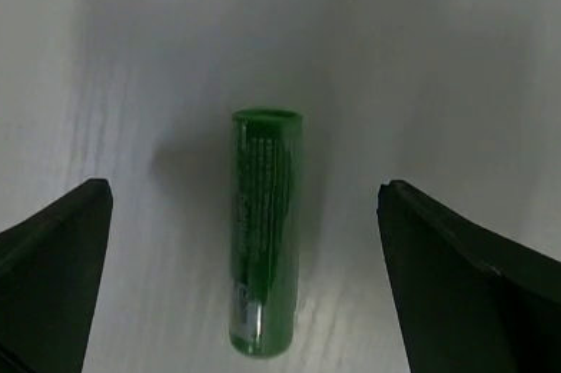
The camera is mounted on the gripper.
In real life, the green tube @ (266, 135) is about 6.8 centimetres long.
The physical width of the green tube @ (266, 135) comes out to 1.8 centimetres.
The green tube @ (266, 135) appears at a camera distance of 14.5 centimetres.
